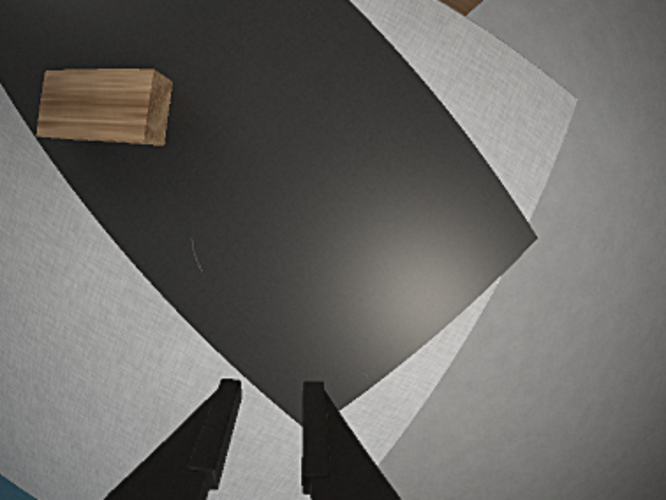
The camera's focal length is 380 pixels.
* **left/right shift for point (x=321, y=175):** 1.9 cm right
* **left/right shift for the block @ (x=104, y=106):** 10.5 cm left
* **left/right shift for point (x=66, y=187):** 15.9 cm left
* **left/right shift for point (x=335, y=307):** 2.9 cm right
